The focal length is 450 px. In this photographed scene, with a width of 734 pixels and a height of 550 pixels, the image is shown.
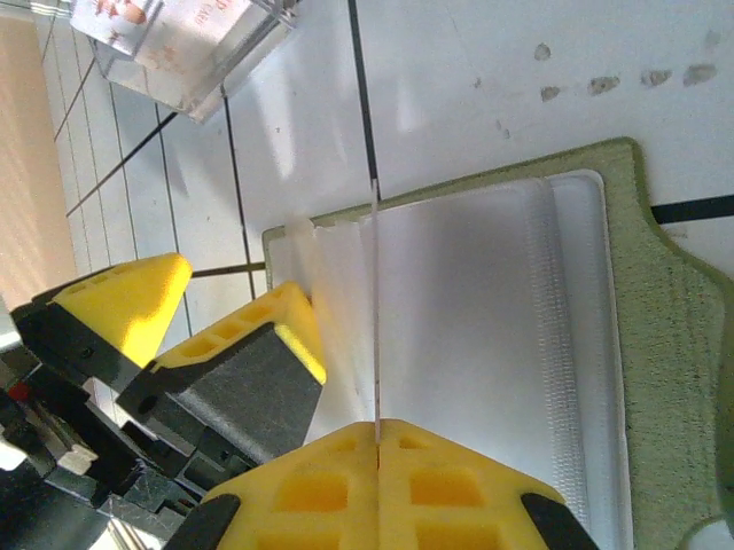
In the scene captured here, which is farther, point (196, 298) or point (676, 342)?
point (196, 298)

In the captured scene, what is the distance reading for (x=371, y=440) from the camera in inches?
3.16

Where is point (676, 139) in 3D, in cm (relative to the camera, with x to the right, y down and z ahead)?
(6.1, -2.8, 8.9)

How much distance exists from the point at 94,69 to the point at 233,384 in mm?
399

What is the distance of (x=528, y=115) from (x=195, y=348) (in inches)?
4.70

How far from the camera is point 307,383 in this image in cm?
16.1

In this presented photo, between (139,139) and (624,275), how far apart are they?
344 millimetres

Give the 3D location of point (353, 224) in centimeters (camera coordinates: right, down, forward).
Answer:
(-0.5, -2.0, 16.3)

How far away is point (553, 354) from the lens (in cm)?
10.8

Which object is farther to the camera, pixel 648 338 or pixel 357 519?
pixel 648 338

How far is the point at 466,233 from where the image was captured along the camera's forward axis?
0.399ft

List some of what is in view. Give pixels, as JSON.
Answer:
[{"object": "thin pale leaf", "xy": [375, 321]}]

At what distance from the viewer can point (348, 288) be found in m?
0.17

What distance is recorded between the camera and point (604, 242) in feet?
0.33

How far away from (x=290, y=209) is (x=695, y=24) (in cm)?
14.7

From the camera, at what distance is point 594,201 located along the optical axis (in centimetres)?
10.0

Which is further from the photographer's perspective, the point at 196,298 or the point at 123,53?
the point at 196,298

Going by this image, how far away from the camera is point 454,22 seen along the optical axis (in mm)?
122
